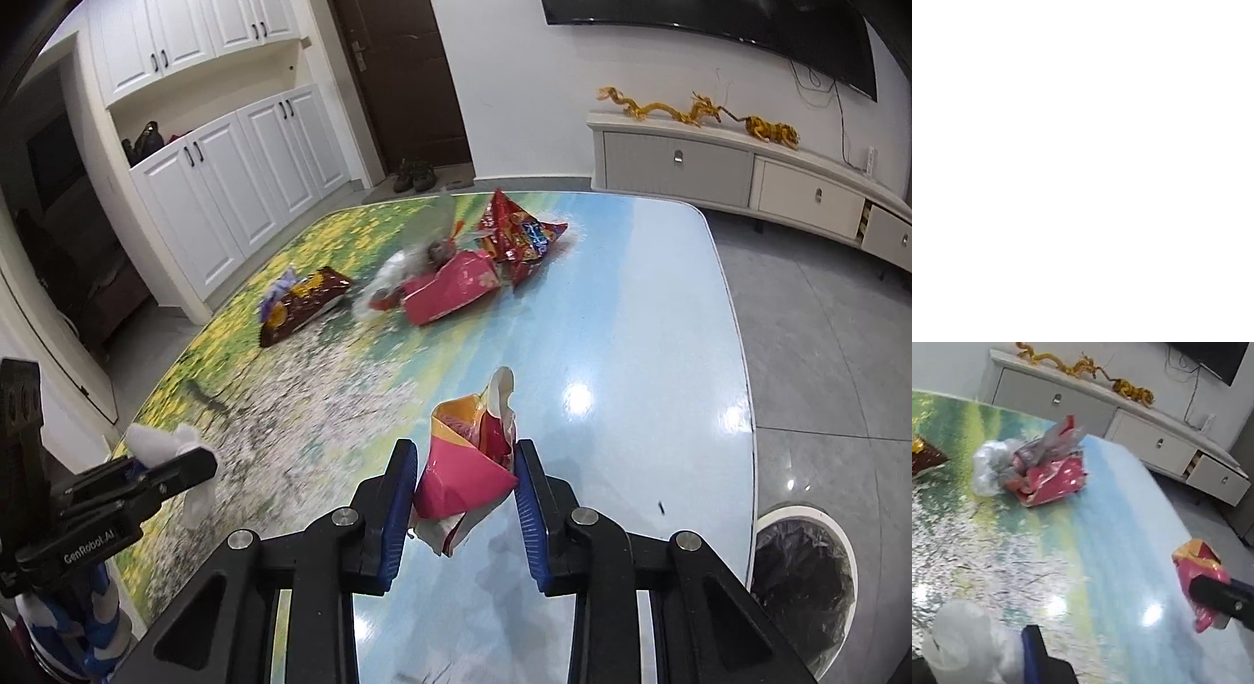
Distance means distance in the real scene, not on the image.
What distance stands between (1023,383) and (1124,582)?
4.050ft

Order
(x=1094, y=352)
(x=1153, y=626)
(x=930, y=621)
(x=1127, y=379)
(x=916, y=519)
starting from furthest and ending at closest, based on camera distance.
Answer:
(x=1127, y=379) > (x=1094, y=352) > (x=1153, y=626) > (x=916, y=519) > (x=930, y=621)

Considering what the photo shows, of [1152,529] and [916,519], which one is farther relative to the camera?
[1152,529]

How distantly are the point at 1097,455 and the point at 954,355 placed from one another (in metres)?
1.31

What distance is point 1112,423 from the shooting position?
1.55 metres

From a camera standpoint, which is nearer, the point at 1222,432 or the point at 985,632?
the point at 985,632

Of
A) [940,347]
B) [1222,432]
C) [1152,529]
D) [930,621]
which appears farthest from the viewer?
[1222,432]

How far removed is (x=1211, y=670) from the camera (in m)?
0.24

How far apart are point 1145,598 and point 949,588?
16.6 cm

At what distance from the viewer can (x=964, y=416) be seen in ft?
1.31

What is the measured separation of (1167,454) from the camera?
5.755 ft

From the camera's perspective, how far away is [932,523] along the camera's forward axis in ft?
0.72

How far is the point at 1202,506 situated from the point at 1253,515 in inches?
15.28

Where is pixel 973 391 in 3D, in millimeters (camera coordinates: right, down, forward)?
(-542, -668, 1529)

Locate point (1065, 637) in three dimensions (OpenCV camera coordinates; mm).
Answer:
(-9, 81, 195)

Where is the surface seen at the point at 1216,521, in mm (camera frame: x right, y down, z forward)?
(949, 32, 2065)

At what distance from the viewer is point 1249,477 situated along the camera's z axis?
205.4 cm

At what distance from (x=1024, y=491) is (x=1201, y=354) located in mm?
1858

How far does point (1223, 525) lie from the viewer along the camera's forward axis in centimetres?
207.3

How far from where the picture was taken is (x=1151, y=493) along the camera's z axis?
46.2 cm

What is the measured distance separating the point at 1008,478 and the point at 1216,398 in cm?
211.0

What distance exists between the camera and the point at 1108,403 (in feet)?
4.84

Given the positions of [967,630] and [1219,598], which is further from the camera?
[1219,598]
